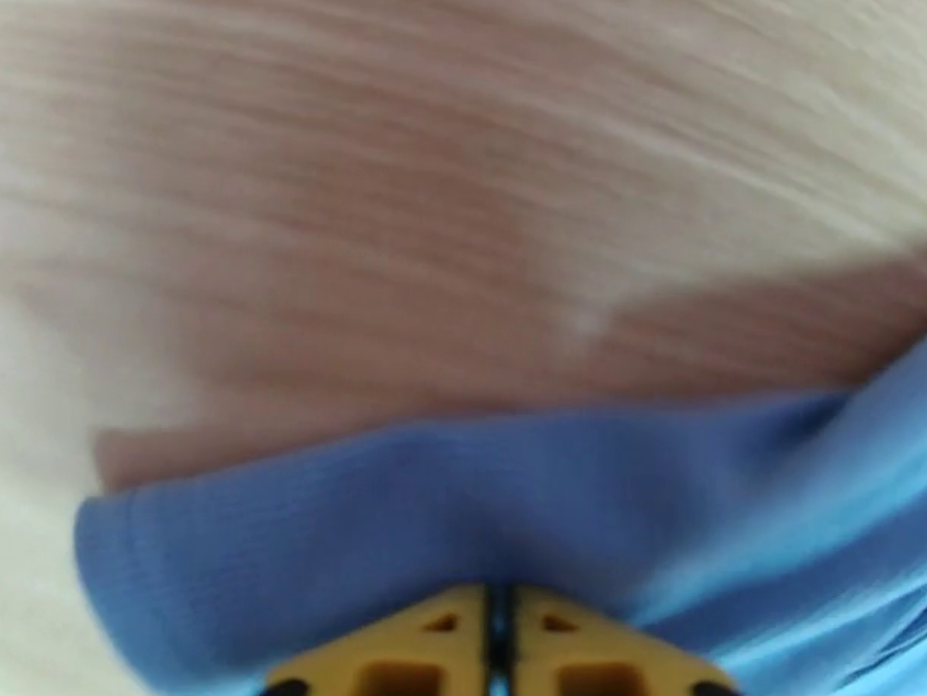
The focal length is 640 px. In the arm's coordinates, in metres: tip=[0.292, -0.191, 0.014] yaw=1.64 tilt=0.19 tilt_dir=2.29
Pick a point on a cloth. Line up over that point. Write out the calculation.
Cloth: at (840, 546)
Where the gripper would land: (499, 573)
Error right in the picture ~ 0.063 m
Error up in the picture ~ 0.000 m
Picture right, in the arm's axes = (cos(yaw), sin(yaw)) = (cos(1.64), sin(1.64)) = (-0.069, 0.998)
Picture up, in the arm's axes = (-sin(yaw), cos(yaw)) = (-0.998, -0.069)
Move = error right * picture right + error up * picture up = 0.063 * (-0.069, 0.998) + 0.000 * (-0.998, -0.069) = (-0.004, 0.063) m
New position = tip + move = (0.292, -0.191) + (-0.004, 0.063) = (0.288, -0.128) m
Distance to move = sqrt((-0.004)**2 + 0.063**2) = 0.063 m
Lined up before moving (within 0.02 m)? 0.063 >= 0.02, so no
